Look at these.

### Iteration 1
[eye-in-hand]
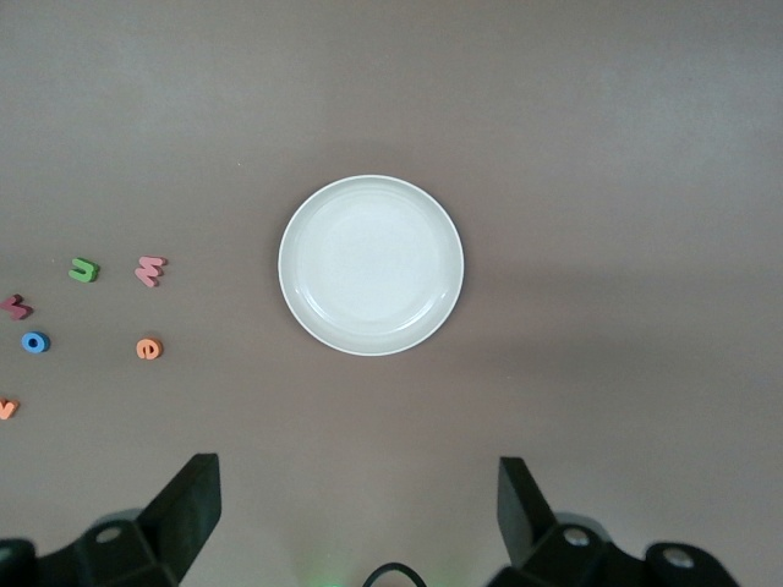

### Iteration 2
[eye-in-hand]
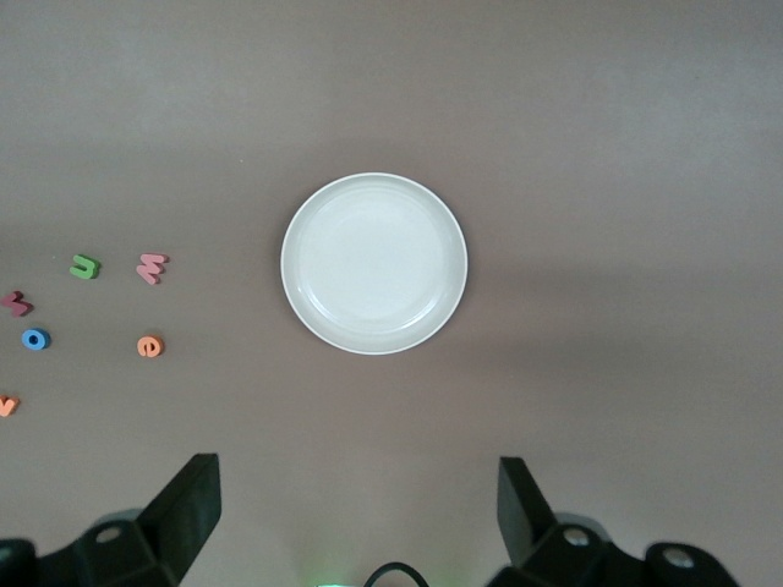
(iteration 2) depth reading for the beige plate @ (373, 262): 525 mm
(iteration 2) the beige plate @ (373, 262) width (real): 200 mm
